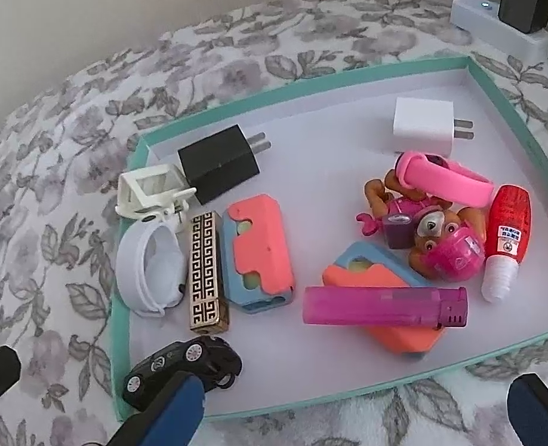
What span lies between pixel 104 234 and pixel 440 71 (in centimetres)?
32.1

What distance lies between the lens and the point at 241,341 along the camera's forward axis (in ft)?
0.696

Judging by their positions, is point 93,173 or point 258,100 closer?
point 258,100

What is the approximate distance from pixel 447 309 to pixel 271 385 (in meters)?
0.105

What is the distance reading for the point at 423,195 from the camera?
0.651 ft

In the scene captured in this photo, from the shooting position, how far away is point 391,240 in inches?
8.15

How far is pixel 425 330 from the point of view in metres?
0.162

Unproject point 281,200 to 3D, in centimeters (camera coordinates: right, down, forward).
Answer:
(0.5, -1.6, 26.0)

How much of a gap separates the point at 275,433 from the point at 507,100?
27.4 cm

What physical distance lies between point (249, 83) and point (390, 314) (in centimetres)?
28.1

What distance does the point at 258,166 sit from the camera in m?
0.285

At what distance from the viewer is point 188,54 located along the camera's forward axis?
442 mm

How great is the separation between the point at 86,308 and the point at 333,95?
0.266 metres

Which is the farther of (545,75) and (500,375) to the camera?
(545,75)

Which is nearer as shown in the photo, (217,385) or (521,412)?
(521,412)

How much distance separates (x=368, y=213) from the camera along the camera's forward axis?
9.24 inches

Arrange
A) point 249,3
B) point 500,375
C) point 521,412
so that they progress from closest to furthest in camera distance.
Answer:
point 521,412 → point 500,375 → point 249,3

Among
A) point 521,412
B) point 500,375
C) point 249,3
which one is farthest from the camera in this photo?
point 249,3

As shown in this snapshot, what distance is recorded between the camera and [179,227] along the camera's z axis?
10.52 inches

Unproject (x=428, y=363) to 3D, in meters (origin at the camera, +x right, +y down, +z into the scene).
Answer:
(0.081, 0.075, 0.173)

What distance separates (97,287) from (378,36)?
36.5 cm

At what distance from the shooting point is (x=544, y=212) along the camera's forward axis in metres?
0.198

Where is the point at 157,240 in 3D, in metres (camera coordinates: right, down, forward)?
(-0.079, 0.010, 0.242)
